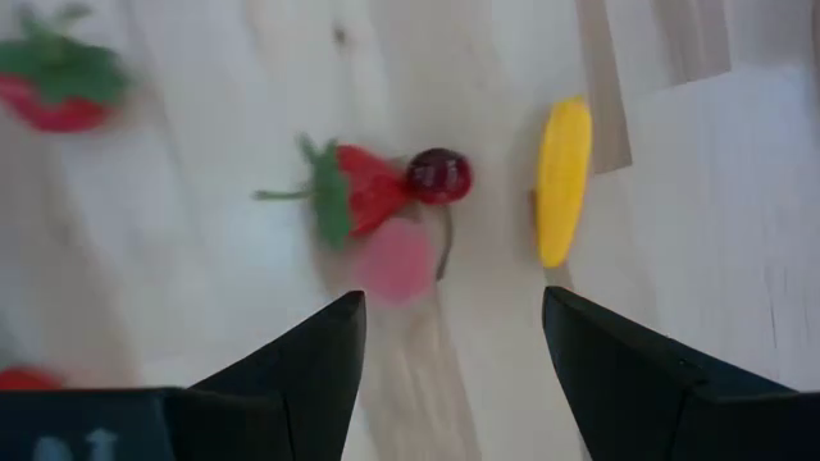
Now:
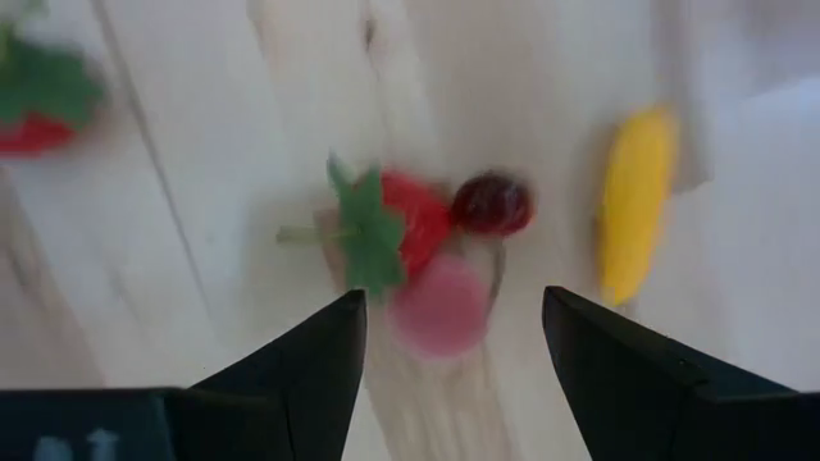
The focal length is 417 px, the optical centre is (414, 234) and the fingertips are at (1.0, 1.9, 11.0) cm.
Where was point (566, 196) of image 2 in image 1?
[506, 172]
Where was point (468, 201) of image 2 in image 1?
[417, 173]
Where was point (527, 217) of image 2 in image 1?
[467, 186]
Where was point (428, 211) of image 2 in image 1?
[380, 180]
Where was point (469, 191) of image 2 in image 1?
[418, 164]
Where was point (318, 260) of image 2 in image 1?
[293, 220]
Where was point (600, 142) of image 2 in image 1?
[533, 127]
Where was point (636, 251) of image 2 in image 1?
[561, 219]
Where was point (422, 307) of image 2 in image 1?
[377, 262]
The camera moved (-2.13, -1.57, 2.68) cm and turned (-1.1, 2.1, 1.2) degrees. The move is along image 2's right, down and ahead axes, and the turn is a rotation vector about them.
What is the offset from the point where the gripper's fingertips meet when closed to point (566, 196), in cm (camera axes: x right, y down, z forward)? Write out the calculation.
Match in image 1: (506, 172)
Lens distortion: small
Corrected for the turn = (506, 172) rotated by (1.1, -2.1, -1.2) degrees = (489, 163)
Parallax in x = 489 - 566 = -77 px
Pixels from centre = 489 - 414 = 75 px
Depth = (focal length * move right - pixels from centre * move ahead) / parallax = (417 * (-2.13) - 75 * 2.68) / (-77) = (-888.21 - 201) / (-77) = -1089.21 / (-77) = 14.1 cm
Right of the camera = (x - centre x) * depth / focal length = (566 - 414) * 14.1 / 417 = 5.1 cm
Down from the camera = (y - centre y) * depth / focal length = (196 - 234) * 14.1 / 417 = -1.3 cm
Offset = (right, down, depth) - fingertips = (5.1, -1.3, 14.1) - (1.0, 1.9, 11.0) = (4.1, -3.2, 3.1) cm
Is that point where the fingertips would close? no
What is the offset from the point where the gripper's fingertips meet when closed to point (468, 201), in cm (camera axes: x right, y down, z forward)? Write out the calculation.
Match in image 1: (417, 173)
Lens distortion: small
Corrected for the turn = (417, 173) rotated by (1.1, -2.1, -1.2) degrees = (400, 165)
Parallax in x = 400 - 468 = -68 px
Pixels from centre = 400 - 414 = -14 px
Depth = (focal length * move right - pixels from centre * move ahead) / parallax = (417 * (-2.13) - (-14) * 2.68) / (-68) = (-888.21 - (-37.52)) / (-68) = -850.69 / (-68) = 12.5 cm
Right of the camera = (x - centre x) * depth / focal length = (468 - 414) * 12.5 / 417 = 1.6 cm
Down from the camera = (y - centre y) * depth / focal length = (201 - 234) * 12.5 / 417 = -1.0 cm
Offset = (right, down, depth) - fingertips = (1.6, -1.0, 12.5) - (1.0, 1.9, 11.0) = (0.6, -2.9, 1.5) cm
Is that point where the fingertips would close? no
